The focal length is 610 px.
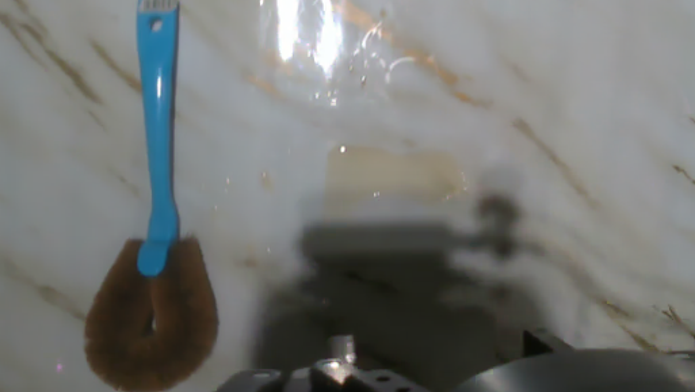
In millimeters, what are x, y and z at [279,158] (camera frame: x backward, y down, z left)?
(-416, -26, 46)

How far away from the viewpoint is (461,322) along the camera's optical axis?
43.3 centimetres

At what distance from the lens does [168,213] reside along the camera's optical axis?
407mm

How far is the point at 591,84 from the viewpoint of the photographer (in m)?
0.42

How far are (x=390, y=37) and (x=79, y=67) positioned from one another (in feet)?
0.68

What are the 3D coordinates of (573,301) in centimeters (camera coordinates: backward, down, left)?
(-43.4, 7.4, -15.9)

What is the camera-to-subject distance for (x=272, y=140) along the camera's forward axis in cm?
41.5

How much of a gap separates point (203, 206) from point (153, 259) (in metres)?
0.05

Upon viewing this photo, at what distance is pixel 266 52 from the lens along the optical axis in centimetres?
40.8

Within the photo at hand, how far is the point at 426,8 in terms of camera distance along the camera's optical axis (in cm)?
40.9

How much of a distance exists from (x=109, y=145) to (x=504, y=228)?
276 millimetres

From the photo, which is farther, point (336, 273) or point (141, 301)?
point (336, 273)

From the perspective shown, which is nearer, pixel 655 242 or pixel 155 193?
pixel 155 193

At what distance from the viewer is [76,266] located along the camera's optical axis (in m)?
0.42

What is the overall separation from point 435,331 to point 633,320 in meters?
0.14

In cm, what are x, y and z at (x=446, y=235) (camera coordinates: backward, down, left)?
(-42.6, 2.7, -6.9)

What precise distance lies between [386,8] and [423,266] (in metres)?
0.18

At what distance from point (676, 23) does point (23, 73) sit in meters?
0.43

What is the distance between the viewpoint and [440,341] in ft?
1.43

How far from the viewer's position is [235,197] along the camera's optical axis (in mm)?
418
